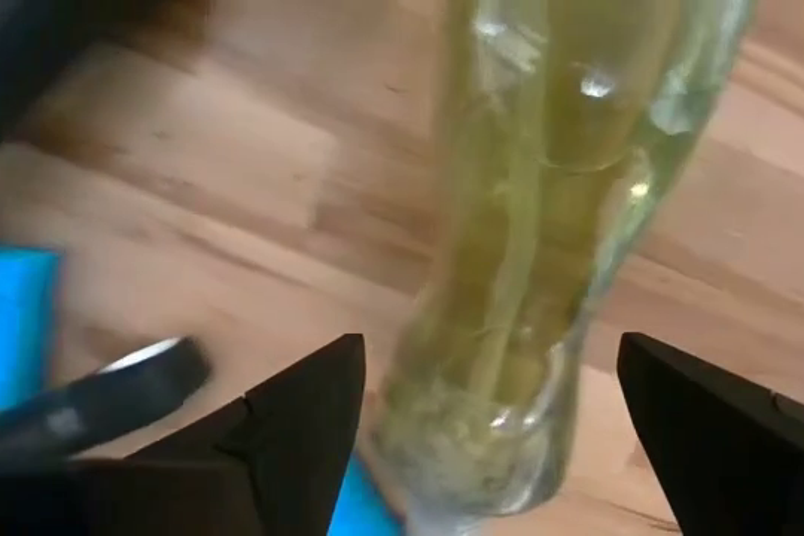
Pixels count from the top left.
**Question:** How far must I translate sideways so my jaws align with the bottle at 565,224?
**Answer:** 24 millimetres to the right

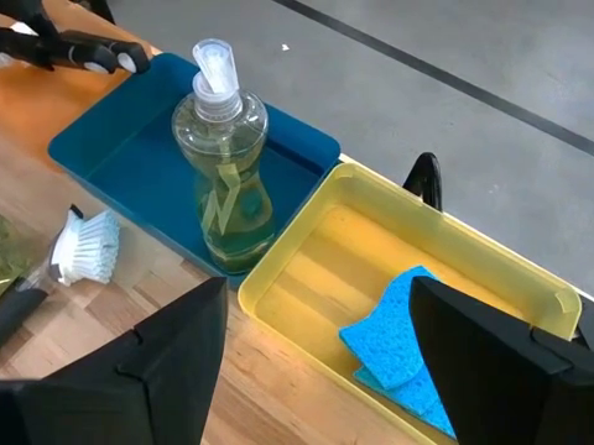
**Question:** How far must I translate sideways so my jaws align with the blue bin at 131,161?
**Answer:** 199 millimetres to the left

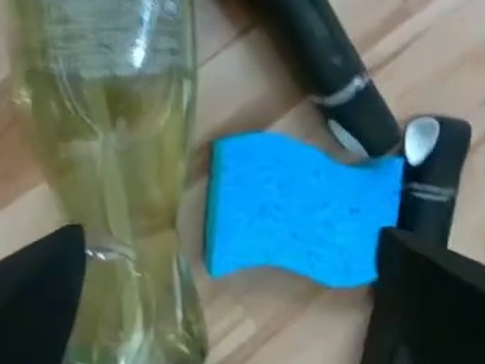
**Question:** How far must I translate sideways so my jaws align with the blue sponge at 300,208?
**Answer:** 40 millimetres to the right

